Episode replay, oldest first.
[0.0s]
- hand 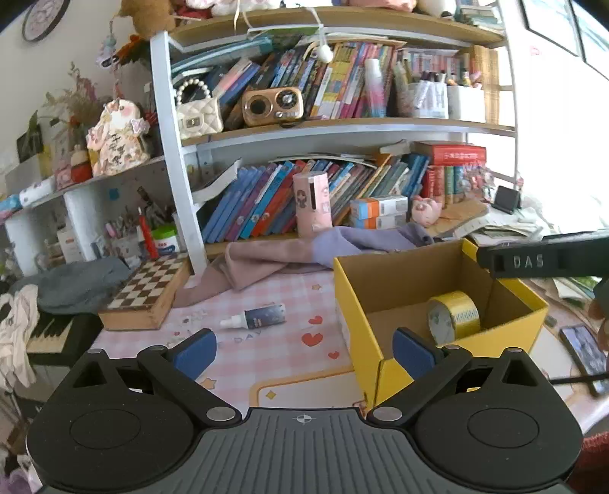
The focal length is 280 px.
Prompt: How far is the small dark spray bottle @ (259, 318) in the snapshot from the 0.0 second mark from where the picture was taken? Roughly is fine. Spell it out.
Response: four hundred seventy-six millimetres

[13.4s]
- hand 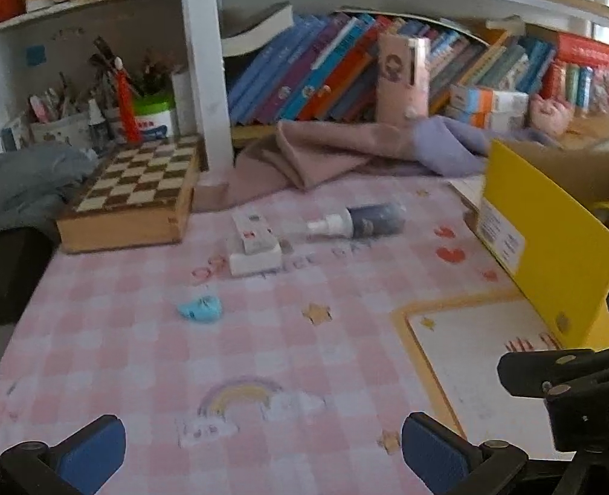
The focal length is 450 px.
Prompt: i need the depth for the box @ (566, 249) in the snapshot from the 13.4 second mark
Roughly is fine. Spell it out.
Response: three hundred forty-nine millimetres

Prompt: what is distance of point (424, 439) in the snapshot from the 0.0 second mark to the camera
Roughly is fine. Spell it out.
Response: forty-nine millimetres

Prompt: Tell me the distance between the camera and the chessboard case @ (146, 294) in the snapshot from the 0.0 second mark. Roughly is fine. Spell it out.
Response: five hundred twenty-eight millimetres

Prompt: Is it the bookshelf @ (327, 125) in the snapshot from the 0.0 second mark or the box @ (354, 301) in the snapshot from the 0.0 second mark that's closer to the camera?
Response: the box

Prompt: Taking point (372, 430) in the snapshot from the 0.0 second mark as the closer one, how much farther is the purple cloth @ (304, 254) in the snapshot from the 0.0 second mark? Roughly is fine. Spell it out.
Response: five hundred sixty-nine millimetres

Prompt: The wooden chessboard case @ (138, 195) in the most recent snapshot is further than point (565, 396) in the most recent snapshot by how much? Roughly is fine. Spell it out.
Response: three hundred ninety-five millimetres

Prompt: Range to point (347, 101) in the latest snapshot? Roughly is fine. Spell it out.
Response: seven hundred fifty-nine millimetres

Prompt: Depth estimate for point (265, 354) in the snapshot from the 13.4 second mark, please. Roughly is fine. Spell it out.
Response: three hundred fifty-five millimetres

